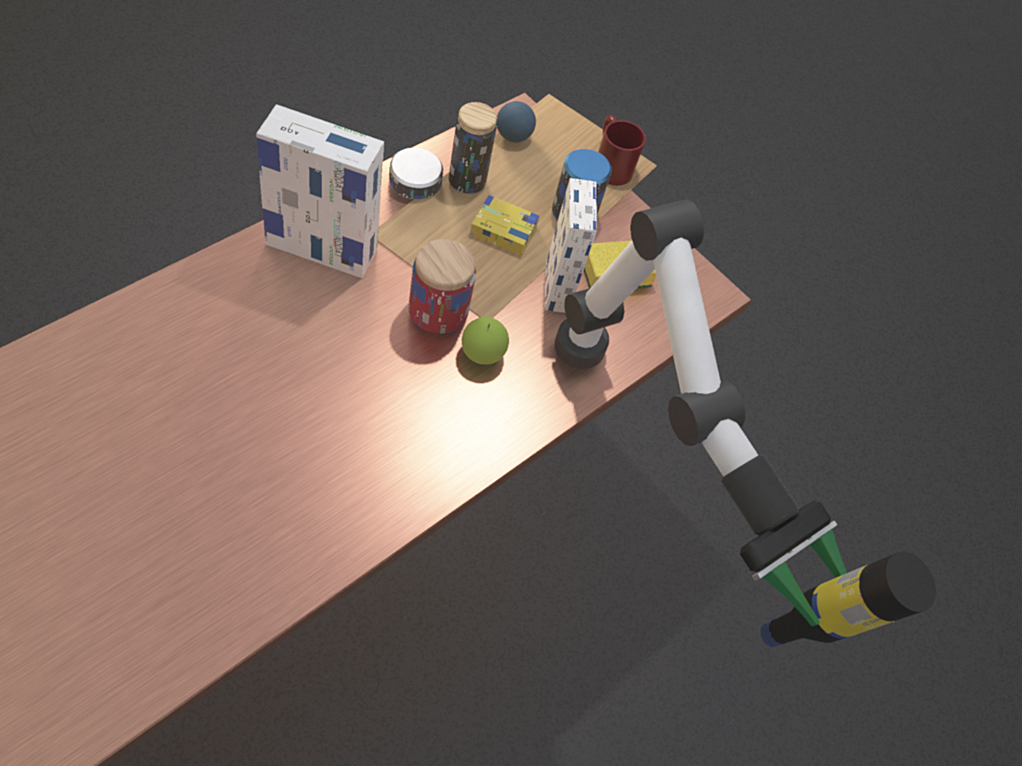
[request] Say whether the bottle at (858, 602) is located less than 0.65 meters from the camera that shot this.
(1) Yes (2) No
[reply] 2
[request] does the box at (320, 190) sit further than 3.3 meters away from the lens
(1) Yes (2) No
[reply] 2
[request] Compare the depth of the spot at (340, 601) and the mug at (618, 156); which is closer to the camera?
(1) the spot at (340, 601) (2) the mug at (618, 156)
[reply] 2
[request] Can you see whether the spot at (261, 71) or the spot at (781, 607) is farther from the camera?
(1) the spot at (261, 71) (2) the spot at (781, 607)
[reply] 1
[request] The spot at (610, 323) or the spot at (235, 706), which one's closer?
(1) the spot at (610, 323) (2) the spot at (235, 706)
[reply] 1
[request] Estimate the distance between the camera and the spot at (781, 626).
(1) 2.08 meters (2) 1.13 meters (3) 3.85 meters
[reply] 2
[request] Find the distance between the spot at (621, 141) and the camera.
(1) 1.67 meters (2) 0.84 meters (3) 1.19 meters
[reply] 1
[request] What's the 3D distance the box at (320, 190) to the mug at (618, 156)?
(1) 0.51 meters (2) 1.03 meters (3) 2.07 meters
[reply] 1
